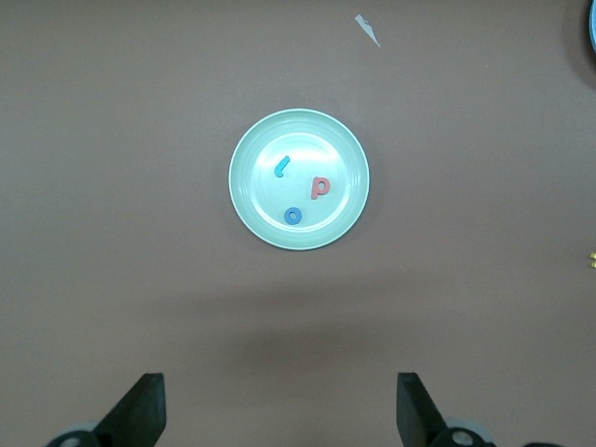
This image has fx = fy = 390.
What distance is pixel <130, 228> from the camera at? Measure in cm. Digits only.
58.1
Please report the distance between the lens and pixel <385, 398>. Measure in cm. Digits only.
60.1
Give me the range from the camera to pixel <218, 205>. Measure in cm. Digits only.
58.0
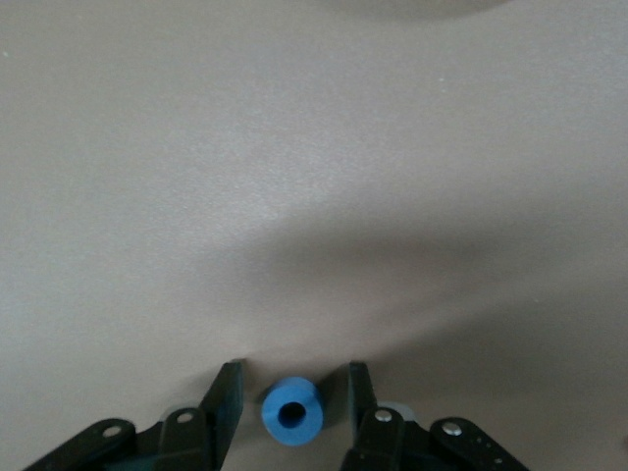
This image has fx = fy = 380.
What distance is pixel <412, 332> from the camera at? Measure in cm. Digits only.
15.1
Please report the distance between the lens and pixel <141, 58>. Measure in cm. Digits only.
15.1
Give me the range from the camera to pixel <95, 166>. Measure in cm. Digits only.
15.5
